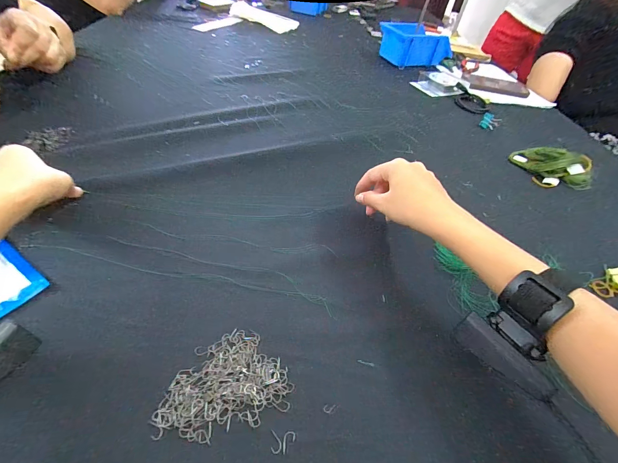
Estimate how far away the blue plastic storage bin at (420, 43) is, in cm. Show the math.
Opposite edges: (378, 50), (452, 53)
Physical span ≈ 20.1 cm
Apparent span = √((452 − 378)² + (53 − 50)²) = 74 px
Focal length ≈ 290 px
Distance from the camera = focal length × physical span ÷ apparent span = 290 × 20.1 ÷ 74 = 78.8 cm
